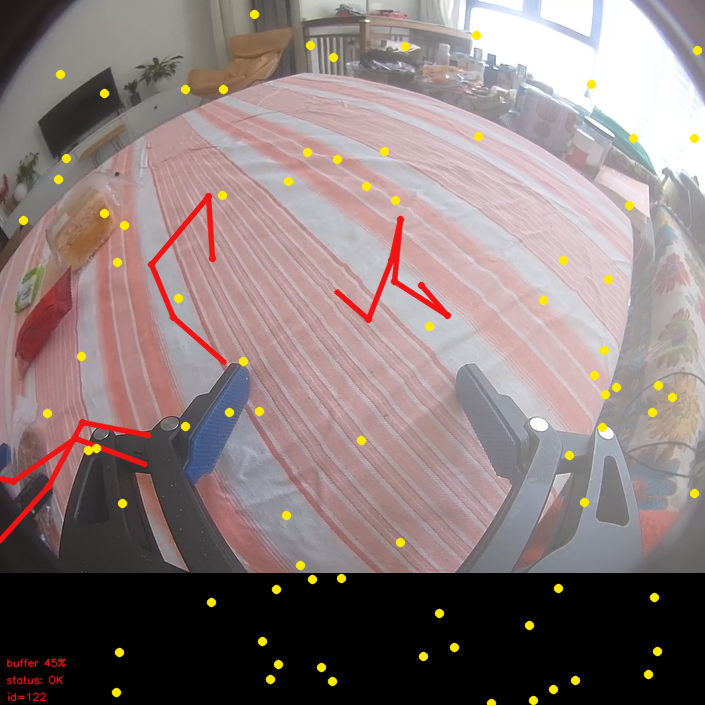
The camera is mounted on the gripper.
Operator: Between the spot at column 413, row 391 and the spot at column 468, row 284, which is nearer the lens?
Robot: the spot at column 413, row 391
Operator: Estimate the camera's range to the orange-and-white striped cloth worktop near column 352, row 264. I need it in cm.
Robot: approximately 14.9 cm
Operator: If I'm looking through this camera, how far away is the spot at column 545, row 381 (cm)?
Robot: approximately 10.5 cm
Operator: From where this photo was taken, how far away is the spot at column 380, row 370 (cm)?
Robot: approximately 11.6 cm
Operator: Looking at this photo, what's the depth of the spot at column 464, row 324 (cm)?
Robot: approximately 12.6 cm
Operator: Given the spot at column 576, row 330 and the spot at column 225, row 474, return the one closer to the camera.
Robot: the spot at column 225, row 474
